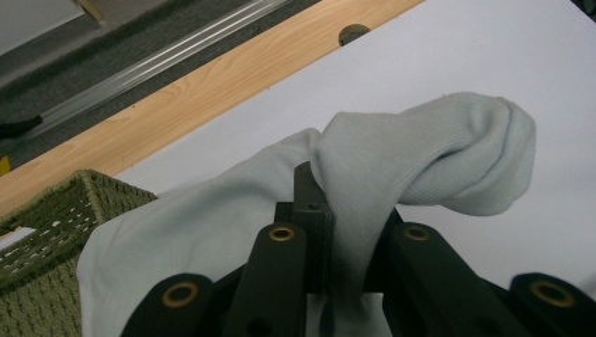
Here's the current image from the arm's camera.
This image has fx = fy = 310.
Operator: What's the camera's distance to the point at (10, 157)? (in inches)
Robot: 45.3 inches
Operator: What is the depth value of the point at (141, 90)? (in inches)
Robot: 46.5 inches
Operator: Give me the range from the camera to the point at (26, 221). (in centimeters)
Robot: 27.7 centimeters
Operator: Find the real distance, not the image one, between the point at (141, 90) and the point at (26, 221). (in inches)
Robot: 40.8 inches
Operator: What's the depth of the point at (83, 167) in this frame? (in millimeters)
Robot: 416 millimeters
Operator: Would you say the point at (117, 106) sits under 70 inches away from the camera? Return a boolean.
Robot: true
